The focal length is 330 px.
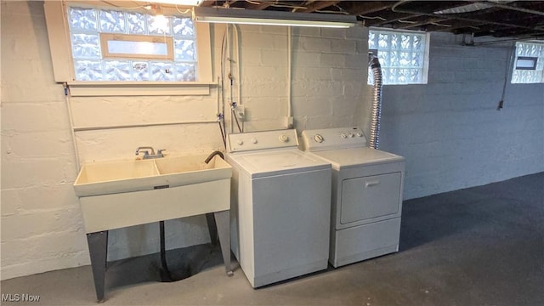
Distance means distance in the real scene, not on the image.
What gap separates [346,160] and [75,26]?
2.08 meters

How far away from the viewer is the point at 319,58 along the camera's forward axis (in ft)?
9.52

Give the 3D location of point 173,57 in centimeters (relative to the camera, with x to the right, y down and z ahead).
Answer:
(-73, -71, 243)

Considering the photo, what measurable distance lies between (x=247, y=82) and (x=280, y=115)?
0.41m

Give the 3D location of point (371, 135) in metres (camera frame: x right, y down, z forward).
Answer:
(0.94, -0.16, 3.06)

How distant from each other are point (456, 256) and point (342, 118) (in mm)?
1493

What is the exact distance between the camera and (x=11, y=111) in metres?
2.12

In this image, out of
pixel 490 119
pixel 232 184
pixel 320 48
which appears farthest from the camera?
pixel 490 119

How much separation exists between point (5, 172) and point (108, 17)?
1.24 m

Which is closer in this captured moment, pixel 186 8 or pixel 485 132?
pixel 186 8

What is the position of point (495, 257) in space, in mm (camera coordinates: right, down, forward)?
(1755, 826, 2564)

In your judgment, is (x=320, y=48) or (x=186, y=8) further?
(x=320, y=48)

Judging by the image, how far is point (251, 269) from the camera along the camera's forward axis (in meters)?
2.20

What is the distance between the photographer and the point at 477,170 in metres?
4.23

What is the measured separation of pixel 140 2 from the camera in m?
2.26

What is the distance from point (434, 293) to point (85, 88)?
8.88 ft

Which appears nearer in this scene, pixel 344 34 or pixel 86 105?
pixel 86 105

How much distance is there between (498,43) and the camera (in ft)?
12.9

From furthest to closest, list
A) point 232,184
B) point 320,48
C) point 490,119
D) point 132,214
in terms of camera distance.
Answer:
point 490,119 → point 320,48 → point 232,184 → point 132,214

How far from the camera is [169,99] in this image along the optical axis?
8.06ft

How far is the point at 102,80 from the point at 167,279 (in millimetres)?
1479

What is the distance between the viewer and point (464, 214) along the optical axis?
3.40 meters

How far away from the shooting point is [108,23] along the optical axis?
224cm
